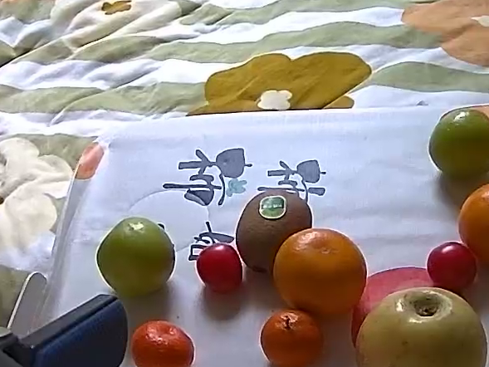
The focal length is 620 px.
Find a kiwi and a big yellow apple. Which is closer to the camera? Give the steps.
Kiwi: at (273, 226), depth ~ 41.3 cm
Big yellow apple: at (420, 349), depth ~ 30.8 cm
Comparison: 30.8 < 41.3
Answer: big yellow apple
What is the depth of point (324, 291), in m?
0.369
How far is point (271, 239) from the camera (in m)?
0.410
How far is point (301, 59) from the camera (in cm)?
98.9
